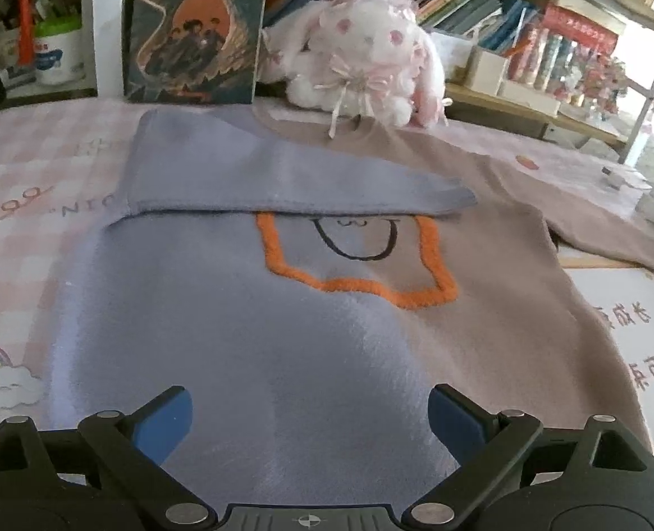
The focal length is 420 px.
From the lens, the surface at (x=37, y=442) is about 7 centimeters away.
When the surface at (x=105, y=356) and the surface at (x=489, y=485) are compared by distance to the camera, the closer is the surface at (x=489, y=485).
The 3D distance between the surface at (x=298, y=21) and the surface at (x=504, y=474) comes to 52 centimeters.
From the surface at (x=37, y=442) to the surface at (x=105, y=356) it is 14 centimeters.
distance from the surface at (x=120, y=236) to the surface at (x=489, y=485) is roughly 28 centimeters
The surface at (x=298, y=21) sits 45 centimeters from the camera.
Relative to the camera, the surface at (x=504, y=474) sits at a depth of 7 centimeters.
